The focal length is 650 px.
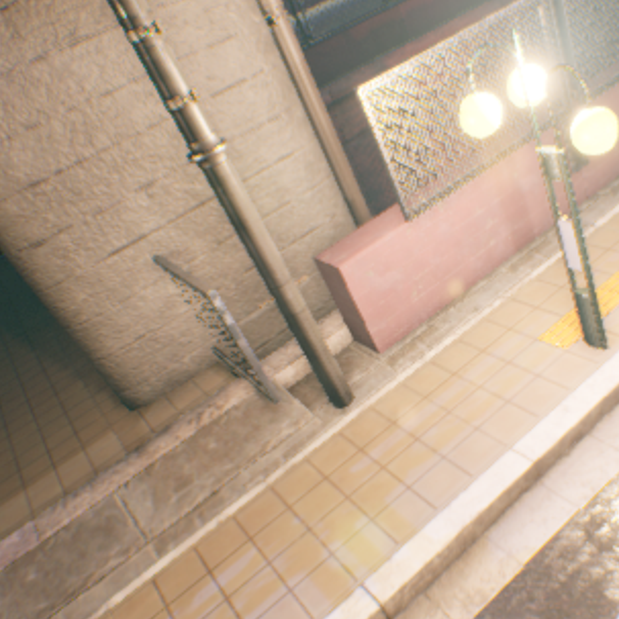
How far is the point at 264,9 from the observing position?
6.89m

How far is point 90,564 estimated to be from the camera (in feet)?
17.4

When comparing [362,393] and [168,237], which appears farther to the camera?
[168,237]

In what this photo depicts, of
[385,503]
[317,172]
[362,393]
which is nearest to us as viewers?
[385,503]

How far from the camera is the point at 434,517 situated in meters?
4.24

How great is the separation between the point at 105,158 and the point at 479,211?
3.35 metres

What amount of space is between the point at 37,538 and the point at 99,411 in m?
1.74

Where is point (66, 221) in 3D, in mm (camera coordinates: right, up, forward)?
(-1980, 723, 6131)

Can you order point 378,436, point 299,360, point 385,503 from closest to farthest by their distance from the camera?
1. point 385,503
2. point 378,436
3. point 299,360

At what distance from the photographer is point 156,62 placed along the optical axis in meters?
4.40

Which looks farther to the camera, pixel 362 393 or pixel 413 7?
pixel 413 7

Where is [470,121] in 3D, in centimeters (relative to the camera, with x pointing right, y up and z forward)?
(107, 121, 418)

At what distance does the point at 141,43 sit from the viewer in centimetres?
436

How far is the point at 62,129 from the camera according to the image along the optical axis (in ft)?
19.5

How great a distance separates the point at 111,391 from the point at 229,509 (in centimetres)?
275

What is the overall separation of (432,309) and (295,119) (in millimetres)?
2372

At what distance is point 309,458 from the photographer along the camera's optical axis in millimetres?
5356

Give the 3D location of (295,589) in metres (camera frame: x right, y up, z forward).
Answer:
(-0.06, -1.85, 4.30)

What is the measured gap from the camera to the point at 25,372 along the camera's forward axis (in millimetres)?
8980

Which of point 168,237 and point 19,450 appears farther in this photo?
point 19,450

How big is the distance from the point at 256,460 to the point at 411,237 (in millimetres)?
2371

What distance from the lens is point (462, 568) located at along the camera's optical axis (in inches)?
159

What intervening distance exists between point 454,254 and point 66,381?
190 inches
